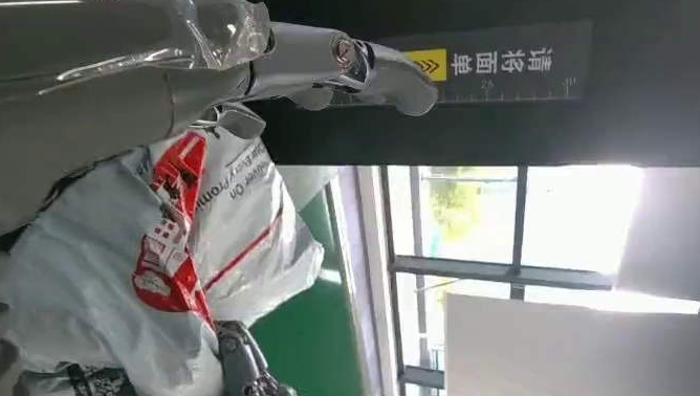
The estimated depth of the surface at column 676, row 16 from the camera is 27.7 centimetres.
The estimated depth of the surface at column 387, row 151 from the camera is 37.0 centimetres.
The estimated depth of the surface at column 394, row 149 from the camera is 36.8 centimetres.
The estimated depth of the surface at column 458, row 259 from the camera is 255.6 centimetres.
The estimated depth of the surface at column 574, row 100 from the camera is 31.2 centimetres.
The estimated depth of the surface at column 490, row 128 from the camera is 33.7 centimetres.
